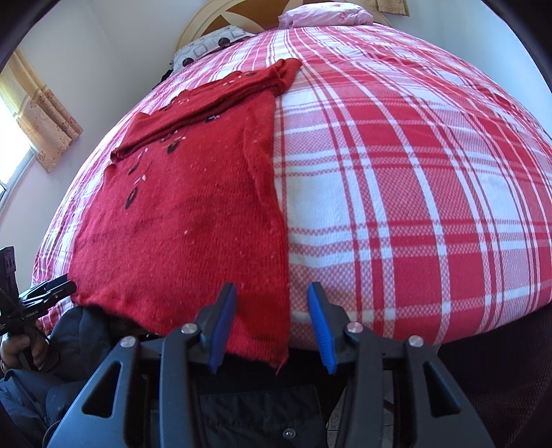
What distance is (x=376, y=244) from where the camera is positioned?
118 mm

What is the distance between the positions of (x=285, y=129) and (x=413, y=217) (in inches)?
5.47

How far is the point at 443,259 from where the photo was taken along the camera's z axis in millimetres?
99

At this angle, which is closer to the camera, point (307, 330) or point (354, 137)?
point (307, 330)

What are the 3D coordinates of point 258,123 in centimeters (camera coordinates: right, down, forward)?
(-1.2, -11.2, 19.0)

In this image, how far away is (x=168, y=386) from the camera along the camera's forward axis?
0.045 metres

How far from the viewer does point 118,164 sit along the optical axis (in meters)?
0.325

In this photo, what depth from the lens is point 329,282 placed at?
0.120 m

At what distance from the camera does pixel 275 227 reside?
0.138m

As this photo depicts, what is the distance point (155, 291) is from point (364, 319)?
15.2cm

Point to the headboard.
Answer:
(221, 18)

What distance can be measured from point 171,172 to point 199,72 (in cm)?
77.1

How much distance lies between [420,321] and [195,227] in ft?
0.556

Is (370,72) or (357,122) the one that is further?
(370,72)

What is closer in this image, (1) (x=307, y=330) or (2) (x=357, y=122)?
(1) (x=307, y=330)

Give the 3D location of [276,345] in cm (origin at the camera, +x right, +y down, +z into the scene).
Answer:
(0.4, 6.4, 11.0)

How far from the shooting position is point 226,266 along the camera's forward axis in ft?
0.451

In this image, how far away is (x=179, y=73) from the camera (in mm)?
855
